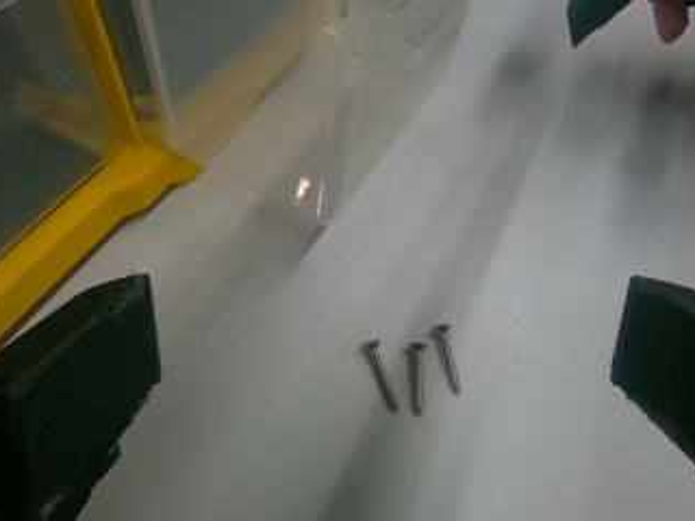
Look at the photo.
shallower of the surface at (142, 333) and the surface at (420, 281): the surface at (142, 333)
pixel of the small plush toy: small plush toy not visible
